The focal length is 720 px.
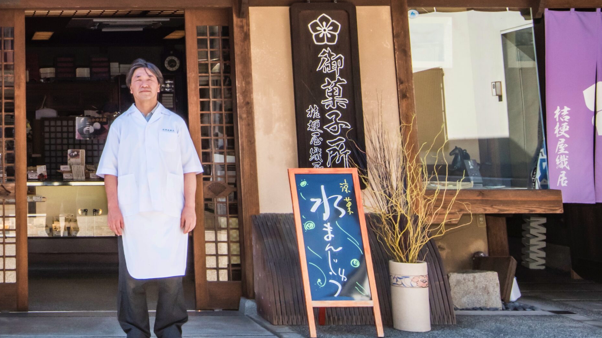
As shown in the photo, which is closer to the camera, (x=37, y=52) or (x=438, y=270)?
(x=438, y=270)

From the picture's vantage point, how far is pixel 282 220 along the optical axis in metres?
6.95

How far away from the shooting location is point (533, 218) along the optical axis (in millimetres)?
10535

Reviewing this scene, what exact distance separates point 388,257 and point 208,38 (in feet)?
9.24

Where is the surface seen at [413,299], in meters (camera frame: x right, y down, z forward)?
(0.96, 1.12, 6.20)

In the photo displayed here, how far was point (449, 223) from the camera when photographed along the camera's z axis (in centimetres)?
791

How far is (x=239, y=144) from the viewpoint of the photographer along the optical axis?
708 centimetres

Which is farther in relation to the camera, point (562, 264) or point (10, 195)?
point (562, 264)

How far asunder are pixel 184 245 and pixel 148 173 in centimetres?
60

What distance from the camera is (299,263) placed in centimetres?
664

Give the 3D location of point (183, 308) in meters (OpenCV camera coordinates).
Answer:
(-0.87, 1.04, 5.38)

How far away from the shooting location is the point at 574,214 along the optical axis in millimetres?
10715

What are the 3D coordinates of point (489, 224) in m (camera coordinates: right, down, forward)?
(2.19, 0.64, 8.41)

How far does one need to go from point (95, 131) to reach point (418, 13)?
6.63 m

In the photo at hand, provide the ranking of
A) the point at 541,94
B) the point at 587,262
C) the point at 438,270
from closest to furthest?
the point at 438,270 → the point at 541,94 → the point at 587,262

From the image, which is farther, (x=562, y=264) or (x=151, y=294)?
(x=562, y=264)

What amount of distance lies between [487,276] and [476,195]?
893 mm

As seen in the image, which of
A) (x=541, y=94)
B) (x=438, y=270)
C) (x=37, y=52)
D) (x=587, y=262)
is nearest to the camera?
(x=438, y=270)

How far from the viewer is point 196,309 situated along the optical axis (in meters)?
7.15

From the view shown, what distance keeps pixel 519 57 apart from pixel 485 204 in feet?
5.71

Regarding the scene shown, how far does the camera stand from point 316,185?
633cm

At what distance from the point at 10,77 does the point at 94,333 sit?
267cm

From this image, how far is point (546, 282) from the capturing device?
9.92 metres
